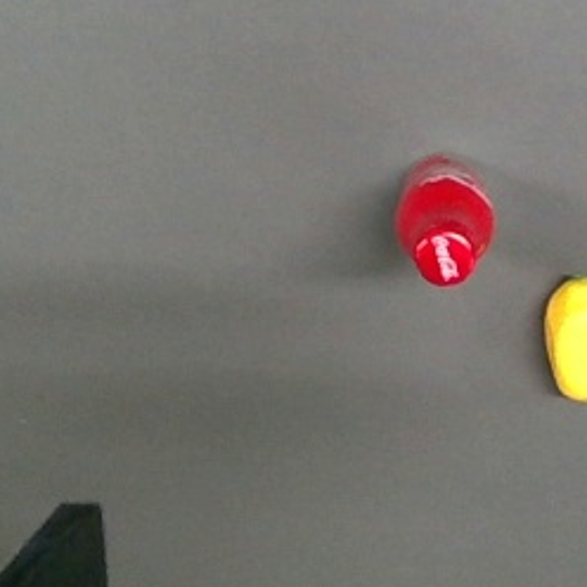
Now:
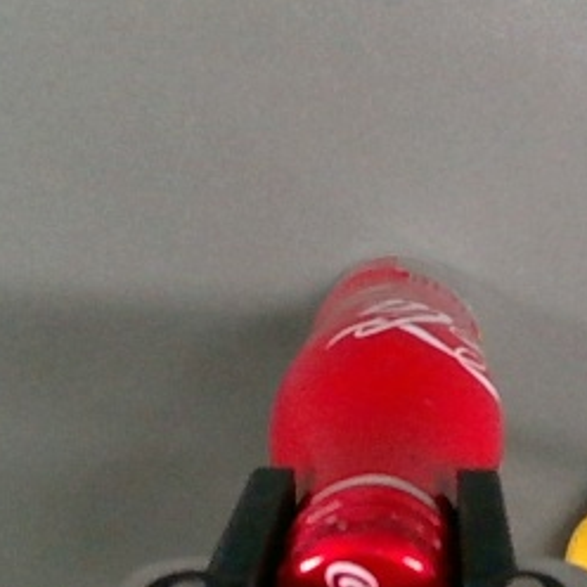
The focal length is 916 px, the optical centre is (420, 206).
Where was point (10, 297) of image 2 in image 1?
[252, 188]
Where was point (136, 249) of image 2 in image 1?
[316, 161]
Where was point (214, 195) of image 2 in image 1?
[356, 131]
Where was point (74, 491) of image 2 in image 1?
[288, 289]
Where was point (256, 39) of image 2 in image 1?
[375, 49]
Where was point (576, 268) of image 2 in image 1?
[546, 161]
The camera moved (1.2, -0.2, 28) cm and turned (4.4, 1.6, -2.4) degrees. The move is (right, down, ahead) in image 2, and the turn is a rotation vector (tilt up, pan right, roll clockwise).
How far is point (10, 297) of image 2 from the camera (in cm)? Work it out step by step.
Same point in image 1: (252, 188)
Lens distortion: small
Without the rotation = (252, 188) rotated by (-4.4, -1.6, 2.4) degrees = (225, 251)
Shift in x = 225 − 10 = 215 px
Pixels from centre = 225 − 420 = -195 px
Depth = (focal length × move right − pixels from centre × move ahead) ÷ shift = (916 × 1.2 − (-195) × 28) ÷ 215 = (1099.2 − (-5460)) ÷ 215 = 6559.2 ÷ 215 = 30.5 cm
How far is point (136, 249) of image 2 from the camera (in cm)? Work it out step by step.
Same point in image 1: (316, 161)
Lens distortion: small
Without the rotation = (316, 161) rotated by (-4.4, -1.6, 2.4) degrees = (291, 226)
Shift in x = 291 − 136 = 155 px
Pixels from centre = 291 − 420 = -129 px
Depth = (focal length × move right − pixels from centre × move ahead) ÷ shift = (916 × 1.2 − (-129) × 28) ÷ 155 = (1099.2 − (-3612)) ÷ 155 = 4711.2 ÷ 155 = 30.4 cm
